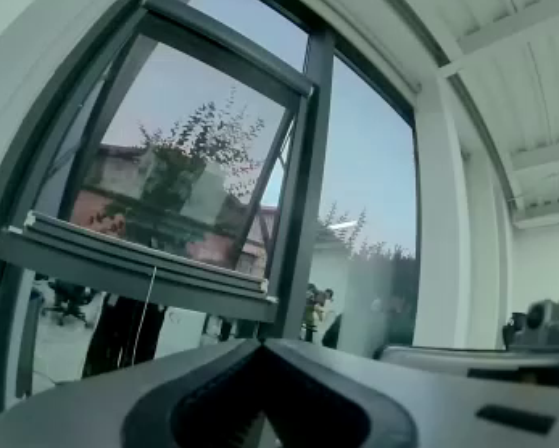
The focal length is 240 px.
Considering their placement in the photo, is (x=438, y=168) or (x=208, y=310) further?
(x=438, y=168)

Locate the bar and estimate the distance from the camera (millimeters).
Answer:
(140,268), 530 millimeters

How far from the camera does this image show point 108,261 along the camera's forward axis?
48.8 centimetres

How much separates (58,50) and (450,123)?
1.870m

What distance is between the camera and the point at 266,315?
2.348 feet

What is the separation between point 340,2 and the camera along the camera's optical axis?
1067mm

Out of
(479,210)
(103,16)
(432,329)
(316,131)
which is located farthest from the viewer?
(479,210)

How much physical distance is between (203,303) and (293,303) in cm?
26.2

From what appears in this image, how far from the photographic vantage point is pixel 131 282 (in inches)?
20.32

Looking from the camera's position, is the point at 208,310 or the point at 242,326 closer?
the point at 208,310

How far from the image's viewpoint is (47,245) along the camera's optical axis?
41.2cm

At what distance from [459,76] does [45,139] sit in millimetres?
2327

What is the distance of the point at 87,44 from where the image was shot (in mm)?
439

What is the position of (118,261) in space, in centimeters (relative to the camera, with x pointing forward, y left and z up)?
(50.1, 37.8, -9.2)

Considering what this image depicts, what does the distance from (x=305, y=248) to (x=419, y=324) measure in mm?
837

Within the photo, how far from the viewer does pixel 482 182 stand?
1.905 meters

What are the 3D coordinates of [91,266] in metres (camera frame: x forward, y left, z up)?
(0.467, 0.434, -0.102)

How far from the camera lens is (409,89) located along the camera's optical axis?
56.77 inches
